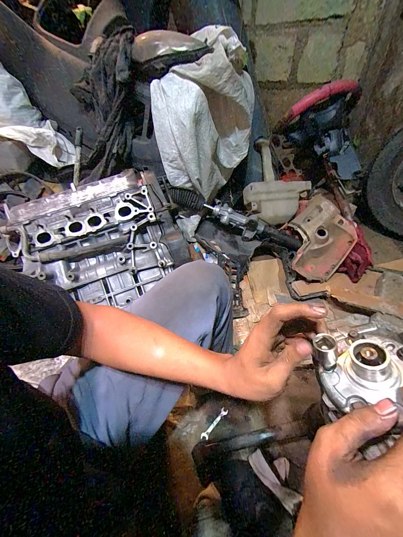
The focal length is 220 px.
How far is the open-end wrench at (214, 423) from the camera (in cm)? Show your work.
Edges: (225, 409), (201, 440)
True size parallel to the image plane ≈ 12.1 cm
Size in pixels = √((225 − 201)² + (440 − 409)²) = 39 px
Depth = focal length × true size / size in pixels = 220 × 12.1 / 39 = 68.3 cm
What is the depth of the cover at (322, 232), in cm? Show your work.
Edges: (340, 212), (292, 268)
True size parallel to the image plane ≈ 31.5 cm
Size in pixels = √((340 − 292)² + (268 − 212)²) = 74 px
Depth = focal length × true size / size in pixels = 220 × 31.5 / 74 = 93.6 cm
